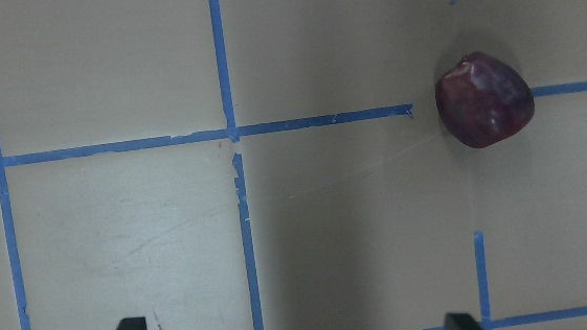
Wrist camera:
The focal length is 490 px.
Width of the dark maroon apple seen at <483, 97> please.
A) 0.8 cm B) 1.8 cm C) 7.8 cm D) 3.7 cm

C

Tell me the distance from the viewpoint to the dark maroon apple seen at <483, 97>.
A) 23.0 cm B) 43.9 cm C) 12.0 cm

B

